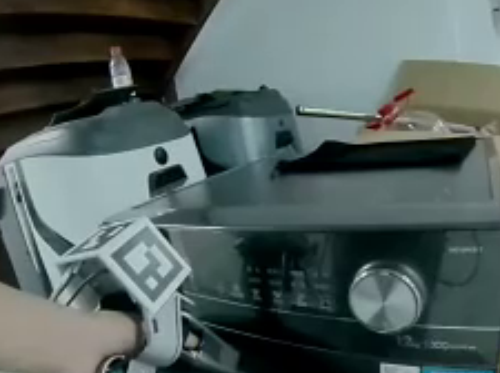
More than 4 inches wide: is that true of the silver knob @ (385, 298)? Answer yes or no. No.
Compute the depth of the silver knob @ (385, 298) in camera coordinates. The depth is 11 inches.
